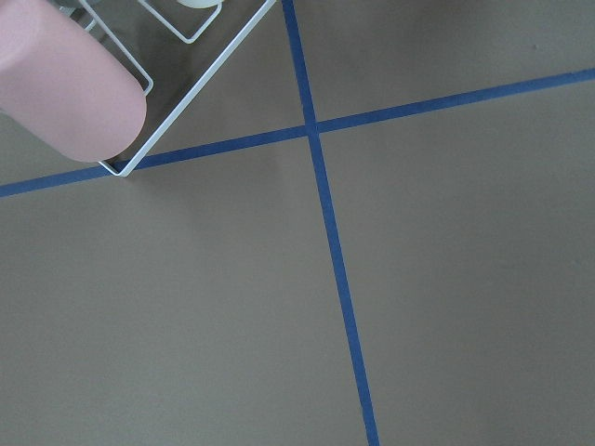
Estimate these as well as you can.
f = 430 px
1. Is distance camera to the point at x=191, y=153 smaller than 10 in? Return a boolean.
False
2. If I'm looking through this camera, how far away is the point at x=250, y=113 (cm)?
38.2
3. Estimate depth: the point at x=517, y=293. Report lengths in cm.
38.5
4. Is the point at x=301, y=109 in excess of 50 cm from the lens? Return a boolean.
False
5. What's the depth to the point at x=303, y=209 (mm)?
385
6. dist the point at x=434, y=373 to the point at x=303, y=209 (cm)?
18.9
